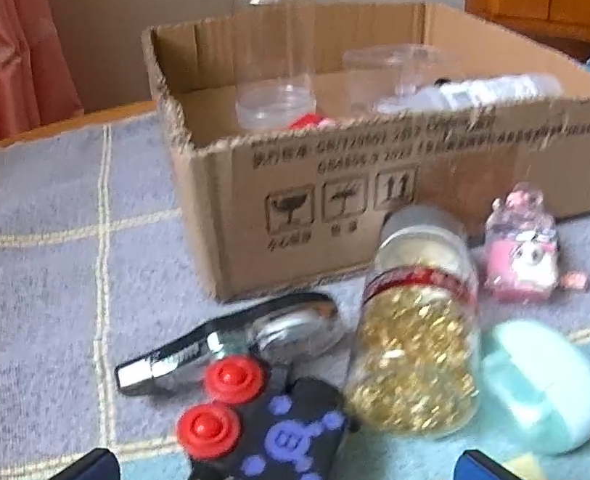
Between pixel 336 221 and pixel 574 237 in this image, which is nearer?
pixel 336 221

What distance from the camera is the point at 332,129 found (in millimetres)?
206

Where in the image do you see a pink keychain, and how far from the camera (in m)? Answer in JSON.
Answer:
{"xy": [519, 254], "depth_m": 0.223}

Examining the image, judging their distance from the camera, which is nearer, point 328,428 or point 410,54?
point 328,428

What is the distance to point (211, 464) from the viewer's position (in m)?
0.149

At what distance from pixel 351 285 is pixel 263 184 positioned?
6.8 centimetres

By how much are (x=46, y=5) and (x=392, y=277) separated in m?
0.691

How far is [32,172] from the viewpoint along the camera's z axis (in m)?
0.348

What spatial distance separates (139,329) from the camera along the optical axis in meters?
0.224

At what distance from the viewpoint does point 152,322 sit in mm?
231

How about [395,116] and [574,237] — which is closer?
[395,116]

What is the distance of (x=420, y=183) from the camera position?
23.5 centimetres

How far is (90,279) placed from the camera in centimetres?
25.6

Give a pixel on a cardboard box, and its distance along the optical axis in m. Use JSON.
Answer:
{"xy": [388, 160], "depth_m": 0.222}

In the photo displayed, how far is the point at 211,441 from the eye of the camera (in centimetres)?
15.3

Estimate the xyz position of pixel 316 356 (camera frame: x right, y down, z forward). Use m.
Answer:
(0.009, 0.046, 0.211)

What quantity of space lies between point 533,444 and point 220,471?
4.34 inches

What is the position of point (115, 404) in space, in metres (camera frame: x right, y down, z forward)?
(-0.070, 0.063, 0.196)

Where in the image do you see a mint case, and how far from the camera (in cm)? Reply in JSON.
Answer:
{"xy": [548, 388], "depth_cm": 17.1}

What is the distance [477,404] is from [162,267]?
0.162m
